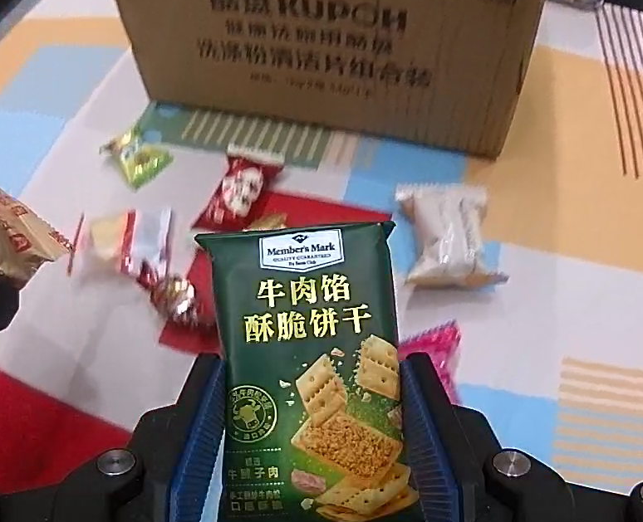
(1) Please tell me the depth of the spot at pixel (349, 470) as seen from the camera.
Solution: Somewhere near 111 millimeters.
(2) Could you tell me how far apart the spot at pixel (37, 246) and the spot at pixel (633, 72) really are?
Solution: It comes to 411 millimeters.
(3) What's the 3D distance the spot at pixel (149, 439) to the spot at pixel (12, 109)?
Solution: Just about 375 millimeters.
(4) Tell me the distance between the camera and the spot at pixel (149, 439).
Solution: That's 84 millimeters.
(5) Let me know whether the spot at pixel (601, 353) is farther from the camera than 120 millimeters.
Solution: Yes
